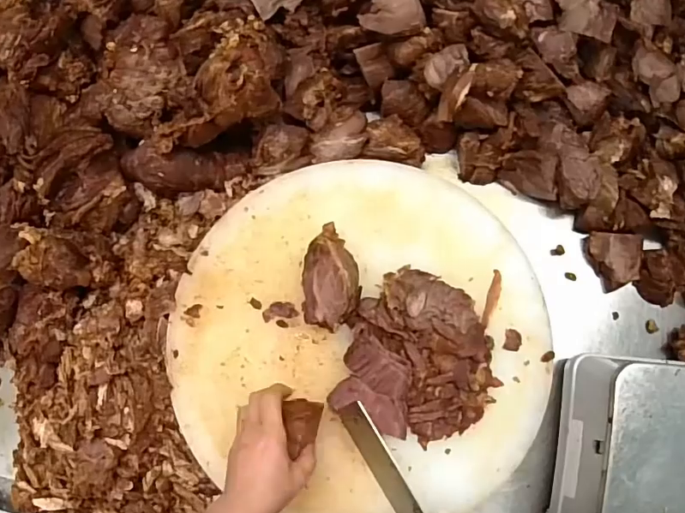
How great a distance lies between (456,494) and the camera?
0.532 m

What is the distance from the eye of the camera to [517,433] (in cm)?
54.2

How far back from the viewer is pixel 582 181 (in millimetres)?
573

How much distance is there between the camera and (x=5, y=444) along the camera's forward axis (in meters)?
0.572

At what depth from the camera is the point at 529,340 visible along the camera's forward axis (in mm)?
569

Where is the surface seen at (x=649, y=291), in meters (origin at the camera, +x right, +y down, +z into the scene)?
(0.394, 0.027, 0.596)

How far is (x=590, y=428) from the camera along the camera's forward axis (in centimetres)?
49.0

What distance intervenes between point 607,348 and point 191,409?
20.02 inches

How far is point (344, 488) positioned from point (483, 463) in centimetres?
15.7

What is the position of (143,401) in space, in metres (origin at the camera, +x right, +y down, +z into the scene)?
(-0.220, 0.158, 0.542)

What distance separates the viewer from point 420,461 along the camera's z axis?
0.541m

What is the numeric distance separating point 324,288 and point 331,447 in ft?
0.562

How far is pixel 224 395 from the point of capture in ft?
1.824

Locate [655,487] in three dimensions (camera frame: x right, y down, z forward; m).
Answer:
(0.307, 0.200, 0.405)

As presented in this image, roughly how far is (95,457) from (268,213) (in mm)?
347

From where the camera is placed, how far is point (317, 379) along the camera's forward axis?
558 mm

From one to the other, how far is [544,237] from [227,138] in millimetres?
405
